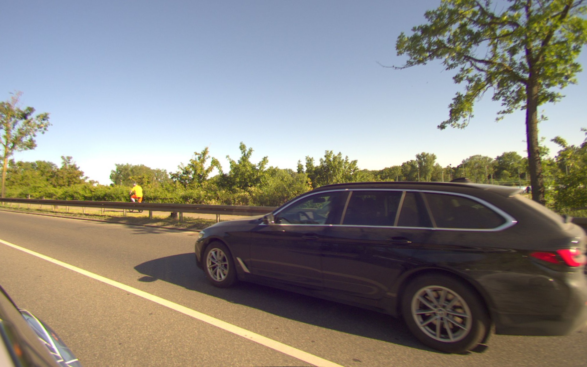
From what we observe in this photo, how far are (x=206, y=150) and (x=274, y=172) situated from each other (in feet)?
23.6

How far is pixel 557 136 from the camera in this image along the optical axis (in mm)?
10352

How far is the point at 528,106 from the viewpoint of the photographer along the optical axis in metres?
6.40

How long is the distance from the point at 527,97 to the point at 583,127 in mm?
4651

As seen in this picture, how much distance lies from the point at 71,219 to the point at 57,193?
755 inches

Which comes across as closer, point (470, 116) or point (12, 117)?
point (470, 116)

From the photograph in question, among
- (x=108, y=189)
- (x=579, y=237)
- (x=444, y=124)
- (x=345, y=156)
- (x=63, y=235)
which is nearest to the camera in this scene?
(x=579, y=237)

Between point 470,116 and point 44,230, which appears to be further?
point 44,230

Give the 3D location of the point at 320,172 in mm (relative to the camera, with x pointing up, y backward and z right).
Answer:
(562, -17688, 1825)

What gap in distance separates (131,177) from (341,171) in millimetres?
23419

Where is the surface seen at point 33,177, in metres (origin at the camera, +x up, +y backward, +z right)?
(0.75, -49.47, -41.46)

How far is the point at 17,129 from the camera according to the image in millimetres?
25706

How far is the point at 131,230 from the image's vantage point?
10.4 meters

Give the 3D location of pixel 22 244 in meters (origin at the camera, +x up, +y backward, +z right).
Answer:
(-1.59, -7.98, -6.96)

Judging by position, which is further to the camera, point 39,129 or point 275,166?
point 39,129

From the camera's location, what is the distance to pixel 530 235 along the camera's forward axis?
241cm

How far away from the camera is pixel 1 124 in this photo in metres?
26.7

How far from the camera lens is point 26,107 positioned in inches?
1007

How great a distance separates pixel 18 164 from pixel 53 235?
58316mm

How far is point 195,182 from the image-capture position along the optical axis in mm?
21907

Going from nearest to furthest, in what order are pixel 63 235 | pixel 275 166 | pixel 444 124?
1. pixel 444 124
2. pixel 63 235
3. pixel 275 166

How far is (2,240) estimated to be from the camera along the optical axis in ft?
28.6

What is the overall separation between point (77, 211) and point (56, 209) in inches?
98.8
